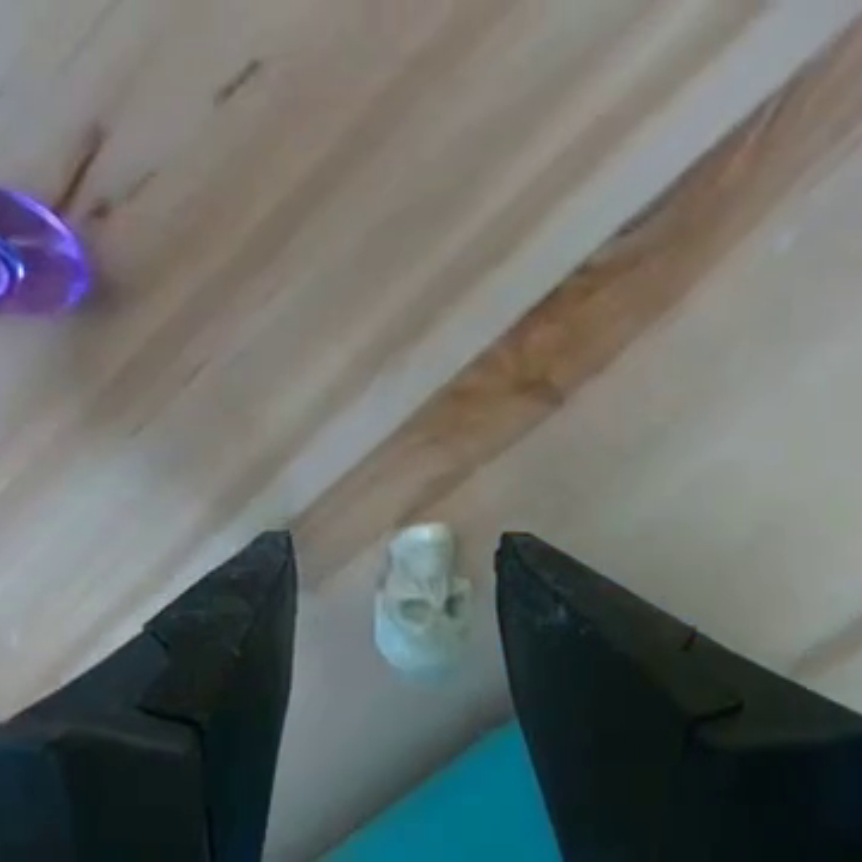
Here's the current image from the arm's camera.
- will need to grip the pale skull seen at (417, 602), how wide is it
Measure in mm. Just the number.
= 16
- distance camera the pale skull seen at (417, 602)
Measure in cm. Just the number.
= 12.4
